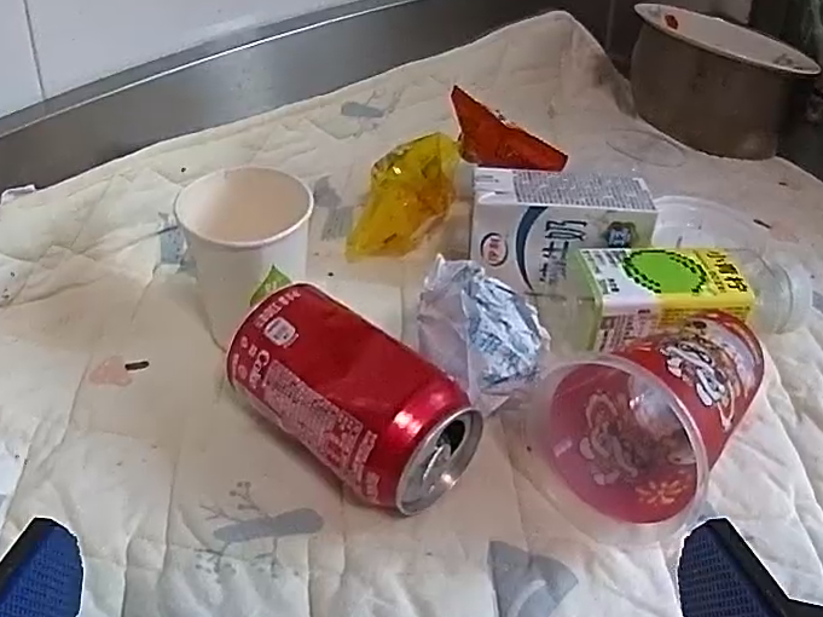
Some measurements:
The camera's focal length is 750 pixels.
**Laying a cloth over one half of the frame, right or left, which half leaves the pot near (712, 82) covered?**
Right.

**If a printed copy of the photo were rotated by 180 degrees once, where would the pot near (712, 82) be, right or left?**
Left.

